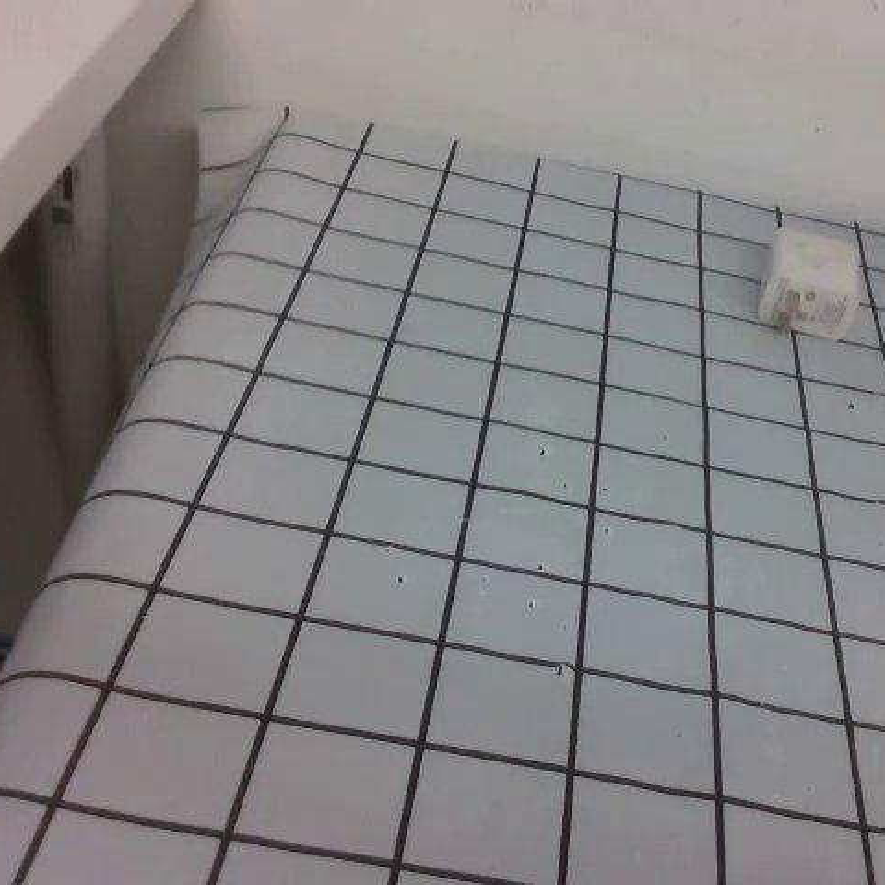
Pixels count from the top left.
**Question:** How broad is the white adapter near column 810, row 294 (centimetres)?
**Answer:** roughly 4.4 cm

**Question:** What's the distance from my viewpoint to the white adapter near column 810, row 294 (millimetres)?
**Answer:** roughly 552 mm

